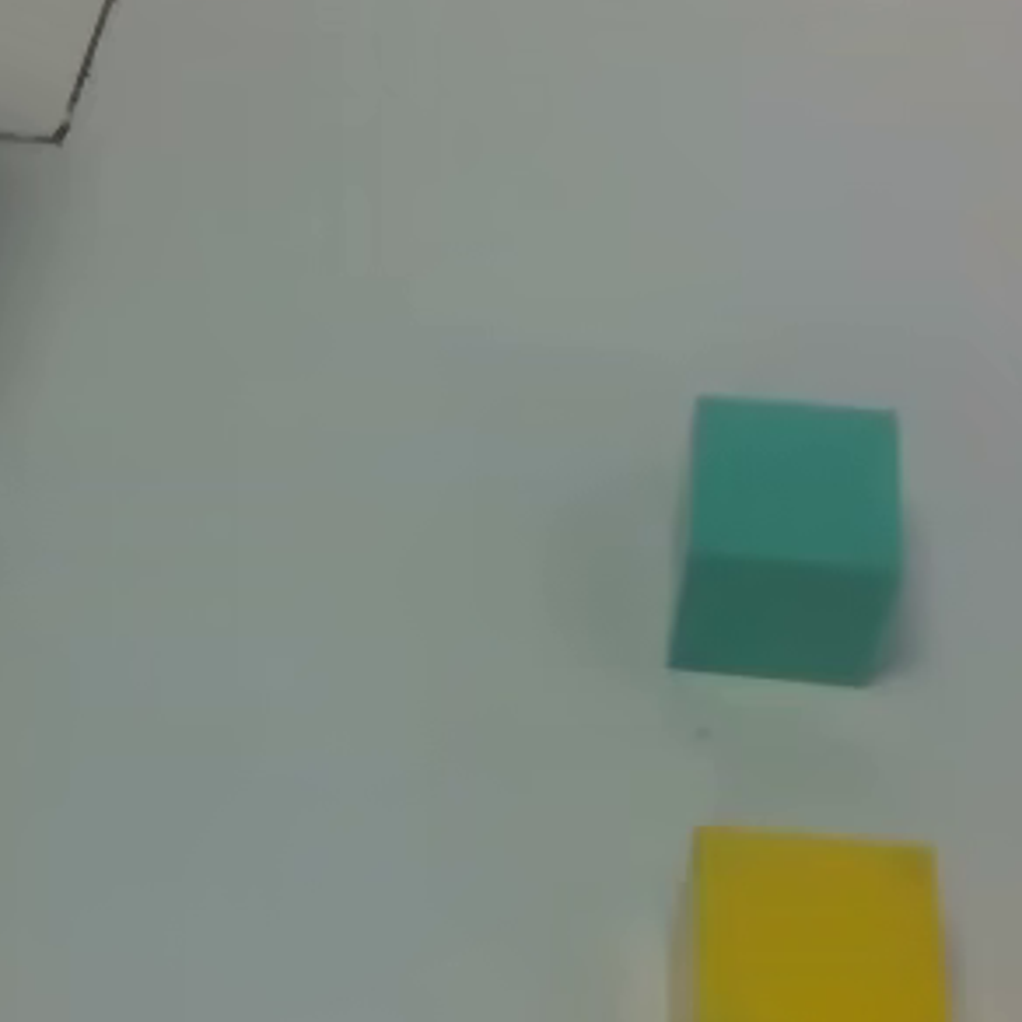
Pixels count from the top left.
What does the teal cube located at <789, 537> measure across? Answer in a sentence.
I'd say 4.0 cm.
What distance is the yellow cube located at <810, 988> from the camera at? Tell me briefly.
Estimated at 34.6 cm.
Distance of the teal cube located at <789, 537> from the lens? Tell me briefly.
Close to 40.3 cm.
